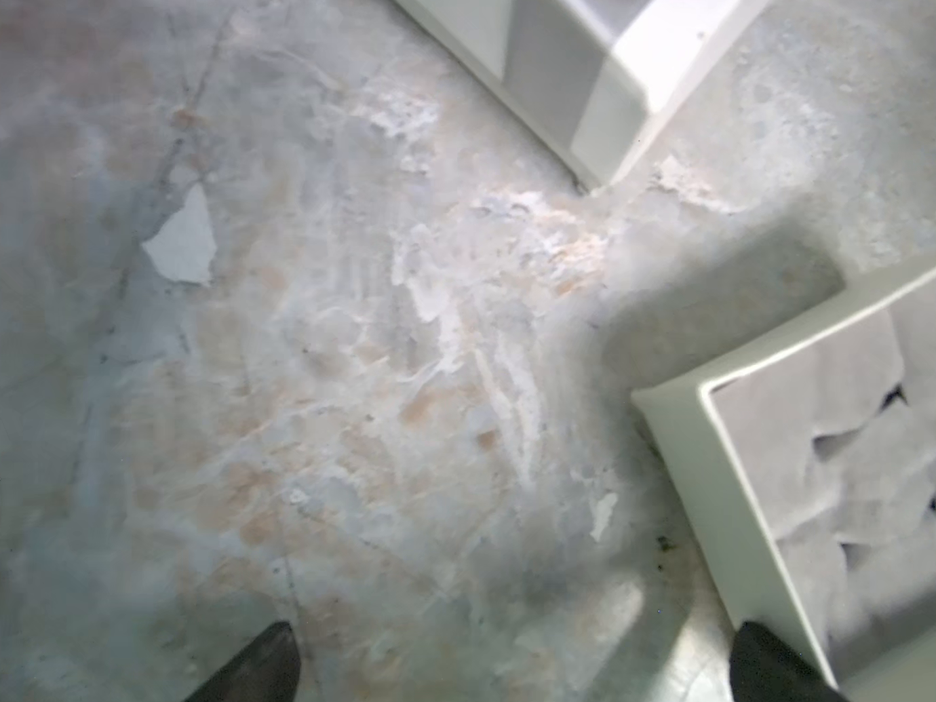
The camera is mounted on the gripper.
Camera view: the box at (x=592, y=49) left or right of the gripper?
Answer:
Looks like right.
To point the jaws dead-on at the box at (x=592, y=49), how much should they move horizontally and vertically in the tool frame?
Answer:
Shift 1.3 cm to the right and 10.0 cm up.
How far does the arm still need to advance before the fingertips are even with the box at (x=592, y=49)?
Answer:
Roughly 3.1 cm.
